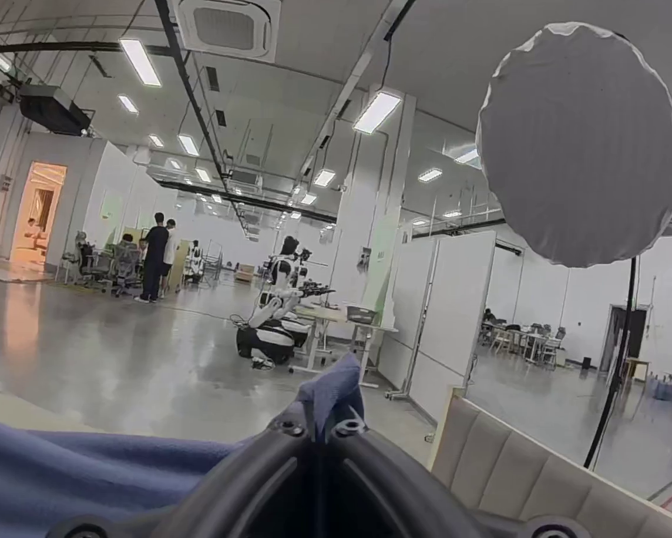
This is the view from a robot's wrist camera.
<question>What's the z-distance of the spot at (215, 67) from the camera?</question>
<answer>about 620.2 cm</answer>
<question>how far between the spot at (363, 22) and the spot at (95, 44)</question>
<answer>about 410.6 cm</answer>
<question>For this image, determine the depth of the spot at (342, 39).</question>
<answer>about 494.1 cm</answer>
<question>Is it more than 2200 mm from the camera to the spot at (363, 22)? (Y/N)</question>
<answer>Y</answer>
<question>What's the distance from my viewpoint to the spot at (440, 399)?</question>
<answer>about 282.4 cm</answer>
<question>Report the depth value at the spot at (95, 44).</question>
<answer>about 322.9 cm</answer>
